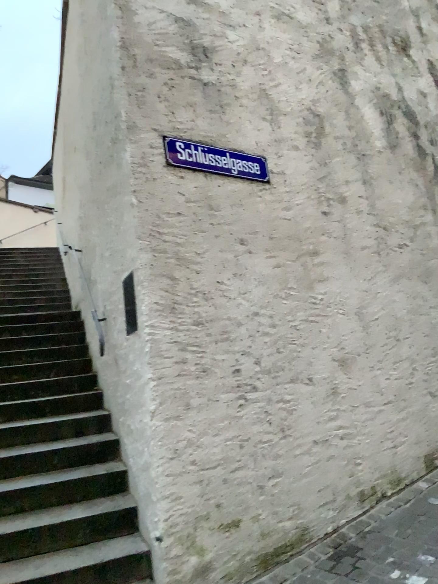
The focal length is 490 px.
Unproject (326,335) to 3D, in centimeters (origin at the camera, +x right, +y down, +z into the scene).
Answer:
(80, 37, 361)

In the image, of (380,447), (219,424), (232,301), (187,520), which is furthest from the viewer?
(380,447)

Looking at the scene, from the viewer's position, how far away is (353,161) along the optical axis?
14.4ft

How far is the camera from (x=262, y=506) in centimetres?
289

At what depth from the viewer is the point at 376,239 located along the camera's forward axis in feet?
14.1

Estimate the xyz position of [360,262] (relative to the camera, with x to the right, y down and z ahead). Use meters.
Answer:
(1.20, -0.20, 4.09)

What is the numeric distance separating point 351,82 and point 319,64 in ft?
1.42

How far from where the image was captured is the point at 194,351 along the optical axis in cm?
292

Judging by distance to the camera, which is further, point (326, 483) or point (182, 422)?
point (326, 483)

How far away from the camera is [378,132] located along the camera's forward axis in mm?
4812

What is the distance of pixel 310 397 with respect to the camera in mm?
3348

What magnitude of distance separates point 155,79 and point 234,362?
1985 millimetres

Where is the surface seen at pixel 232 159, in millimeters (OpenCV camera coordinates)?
(106, -909, 3506)

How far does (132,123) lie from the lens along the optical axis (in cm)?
321

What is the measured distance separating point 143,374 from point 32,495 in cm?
122

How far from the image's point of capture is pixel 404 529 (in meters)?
3.05

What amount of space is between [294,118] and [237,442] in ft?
8.74

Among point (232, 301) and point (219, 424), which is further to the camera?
point (232, 301)

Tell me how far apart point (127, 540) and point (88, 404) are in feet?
5.43

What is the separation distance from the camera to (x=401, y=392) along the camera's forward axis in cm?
394

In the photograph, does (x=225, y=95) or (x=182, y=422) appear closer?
(x=182, y=422)

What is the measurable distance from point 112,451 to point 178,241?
175cm

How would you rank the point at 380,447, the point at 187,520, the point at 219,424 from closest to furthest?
1. the point at 187,520
2. the point at 219,424
3. the point at 380,447
